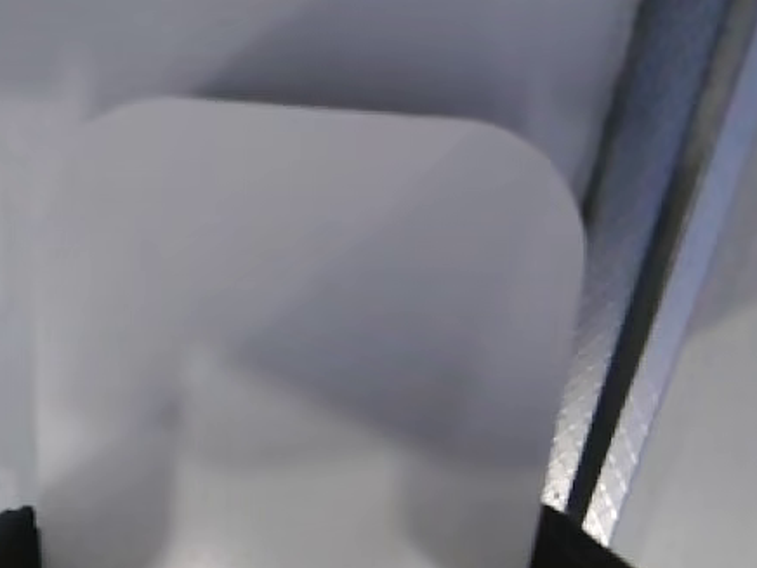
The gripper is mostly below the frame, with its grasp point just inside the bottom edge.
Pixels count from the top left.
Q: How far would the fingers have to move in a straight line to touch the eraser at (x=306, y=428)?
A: About 29 mm.
